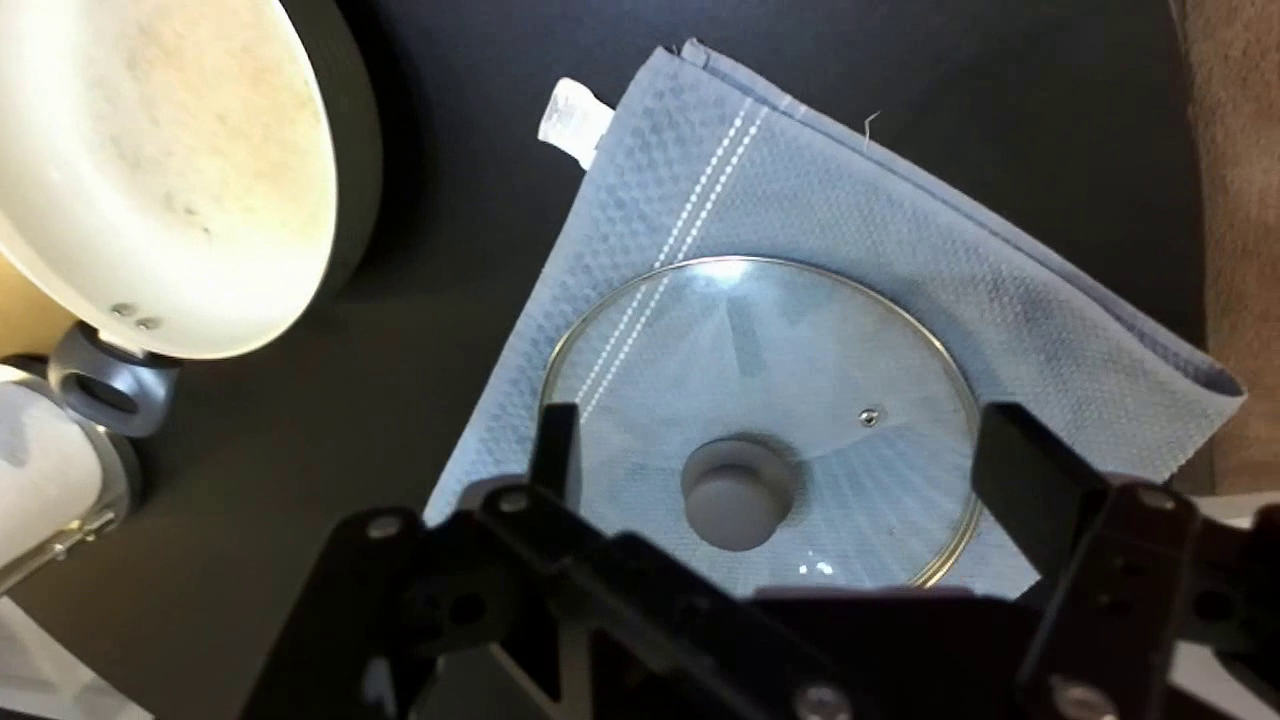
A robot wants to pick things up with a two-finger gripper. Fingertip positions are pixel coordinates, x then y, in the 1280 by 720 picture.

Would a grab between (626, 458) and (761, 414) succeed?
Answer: No

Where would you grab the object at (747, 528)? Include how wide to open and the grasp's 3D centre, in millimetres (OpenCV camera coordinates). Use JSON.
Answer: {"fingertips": [[666, 458], [813, 501]], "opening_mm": 86, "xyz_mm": [54, 67, 418]}

